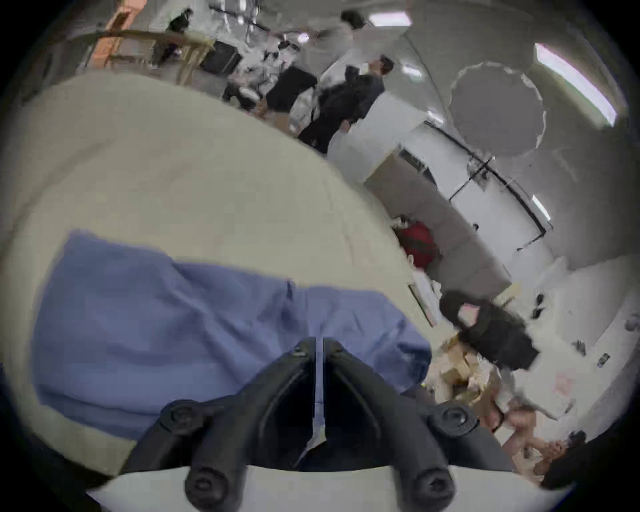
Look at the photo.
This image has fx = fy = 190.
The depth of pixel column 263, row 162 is 43.8 cm.
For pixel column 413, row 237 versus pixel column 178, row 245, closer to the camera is pixel column 178, row 245.
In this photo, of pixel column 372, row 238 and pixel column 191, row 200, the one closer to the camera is pixel column 191, row 200.
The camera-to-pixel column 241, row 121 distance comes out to 57.7 cm.
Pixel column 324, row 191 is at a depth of 60.8 cm.
